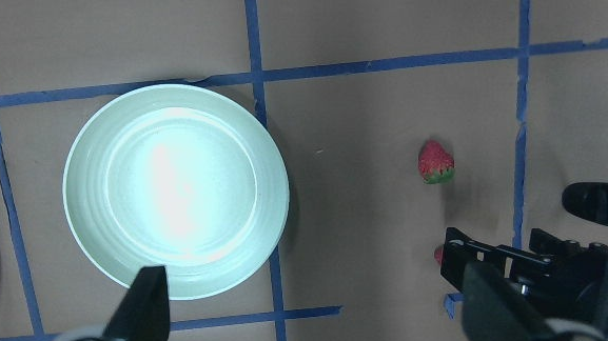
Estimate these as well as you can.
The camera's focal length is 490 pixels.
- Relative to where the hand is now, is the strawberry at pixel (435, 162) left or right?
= right
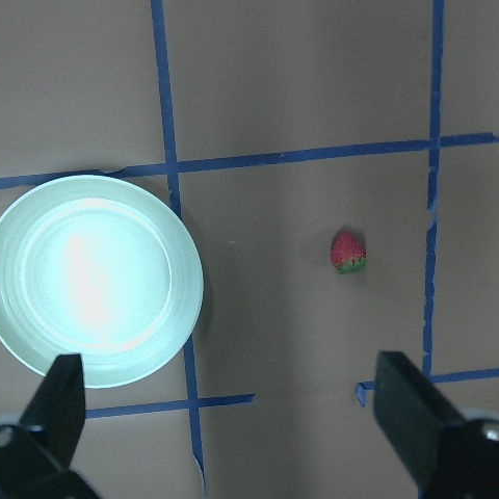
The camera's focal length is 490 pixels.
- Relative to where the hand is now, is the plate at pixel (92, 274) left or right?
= left
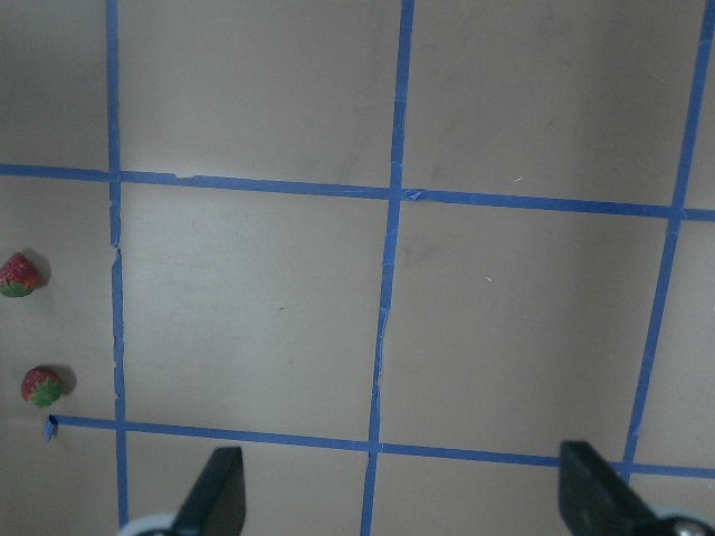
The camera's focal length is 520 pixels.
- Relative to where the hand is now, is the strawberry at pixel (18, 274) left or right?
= left
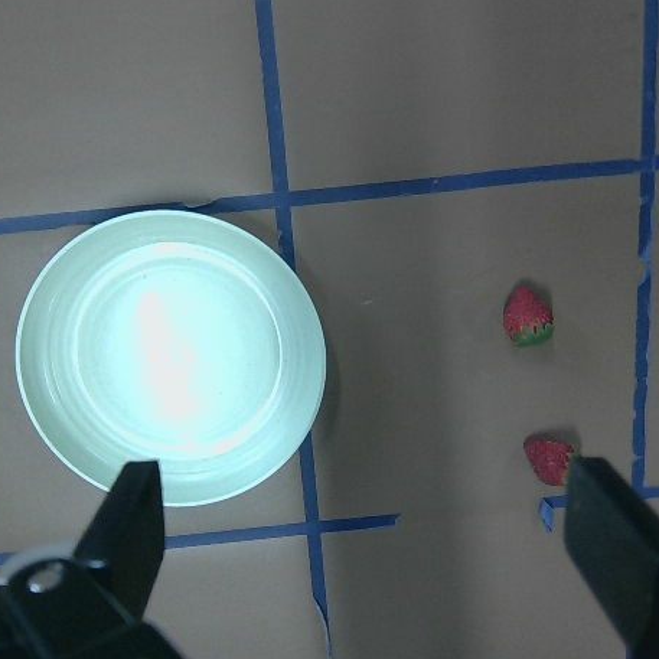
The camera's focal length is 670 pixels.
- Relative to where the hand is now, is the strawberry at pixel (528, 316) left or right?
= right
